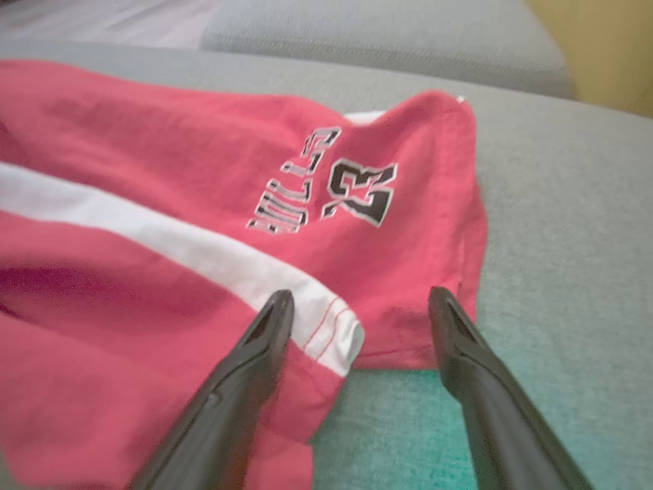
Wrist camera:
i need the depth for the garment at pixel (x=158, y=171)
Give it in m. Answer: 0.146 m
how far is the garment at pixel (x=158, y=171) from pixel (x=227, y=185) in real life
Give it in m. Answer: 0.027 m
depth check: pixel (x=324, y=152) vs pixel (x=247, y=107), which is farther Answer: Pixel (x=247, y=107)
